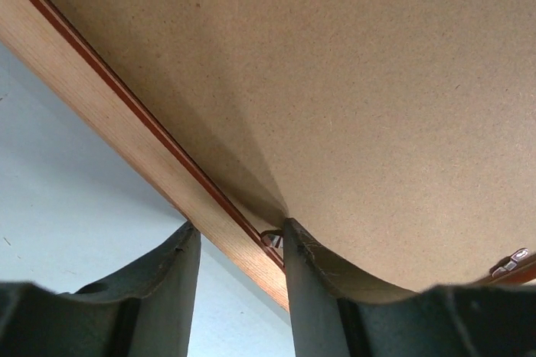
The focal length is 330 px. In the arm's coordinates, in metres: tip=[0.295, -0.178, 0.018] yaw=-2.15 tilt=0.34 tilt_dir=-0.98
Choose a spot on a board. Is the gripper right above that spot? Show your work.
Board: pixel (378, 115)
Going straight down, the gripper lands at: (242, 226)
Gap right in the picture ~ 0.056 m
Gap up in the picture ~ 0.050 m
Picture right, in the arm's axes = (cos(yaw), sin(yaw)) = (cos(-2.15), sin(-2.15)) = (-0.547, -0.837)
Picture up, in the arm's axes = (-sin(yaw), cos(yaw)) = (0.837, -0.547)
Move = gap right * picture right + gap up * picture up = 0.056 * (-0.547, -0.837) + 0.050 * (0.837, -0.547) = (0.011, -0.074) m
Target = tip + move = (0.295, -0.178) + (0.011, -0.074) = (0.306, -0.252) m
Length of the move = sqrt(0.011**2 + (-0.074)**2) = 0.075 m
Lined up (within 0.02 m)? 0.075 >= 0.02, so no
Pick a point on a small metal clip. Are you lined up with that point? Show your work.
Small metal clip: pixel (272, 238)
Going straight down, the gripper lands at: (242, 226)
Gap right in the picture ~ 0.014 m
Gap up in the picture ~ -0.009 m
Picture right, in the arm's axes = (cos(yaw), sin(yaw)) = (cos(-2.15), sin(-2.15)) = (-0.547, -0.837)
Picture up, in the arm's axes = (-sin(yaw), cos(yaw)) = (0.837, -0.547)
Move = gap right * picture right + gap up * picture up = 0.014 * (-0.547, -0.837) + (-0.009) * (0.837, -0.547) = (-0.015, -0.007) m
Target = tip + move = (0.295, -0.178) + (-0.015, -0.007) = (0.280, -0.185) m
Length of the move = sqrt((-0.015)**2 + (-0.007)**2) = 0.017 m
Lined up (within 0.02 m)? 0.017 < 0.02, so yes
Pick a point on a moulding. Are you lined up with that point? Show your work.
Moulding: pixel (109, 115)
Going straight down, the gripper lands at: (242, 226)
Gap right in the picture ~ -0.045 m
Gap up in the picture ~ 0.058 m
Picture right, in the arm's axes = (cos(yaw), sin(yaw)) = (cos(-2.15), sin(-2.15)) = (-0.547, -0.837)
Picture up, in the arm's axes = (-sin(yaw), cos(yaw)) = (0.837, -0.547)
Move = gap right * picture right + gap up * picture up = -0.045 * (-0.547, -0.837) + 0.058 * (0.837, -0.547) = (0.073, 0.006) m
Target = tip + move = (0.295, -0.178) + (0.073, 0.006) = (0.368, -0.172) m
Length of the move = sqrt(0.073**2 + 0.006**2) = 0.073 m
Lined up (within 0.02 m)? 0.073 >= 0.02, so no
